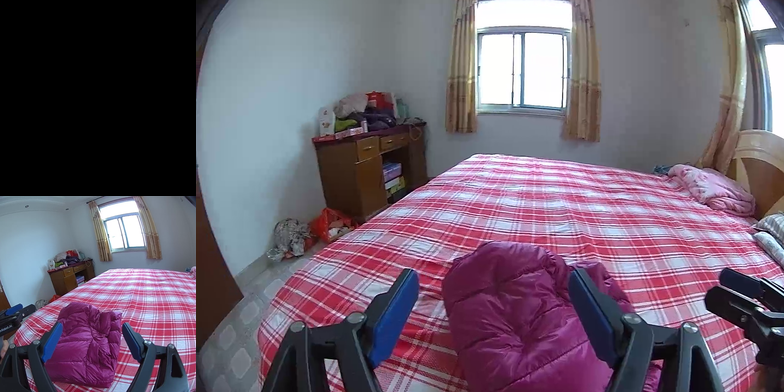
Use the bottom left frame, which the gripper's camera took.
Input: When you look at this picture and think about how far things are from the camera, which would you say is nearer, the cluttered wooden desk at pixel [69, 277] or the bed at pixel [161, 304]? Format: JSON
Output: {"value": "bed"}
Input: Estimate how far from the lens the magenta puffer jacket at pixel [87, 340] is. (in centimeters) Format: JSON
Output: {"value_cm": 21.3}
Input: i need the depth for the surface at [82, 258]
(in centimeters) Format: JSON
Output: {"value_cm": 239.0}
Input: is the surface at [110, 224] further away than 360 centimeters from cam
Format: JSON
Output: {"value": false}
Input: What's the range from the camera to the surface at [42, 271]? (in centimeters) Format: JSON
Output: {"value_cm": 176.0}
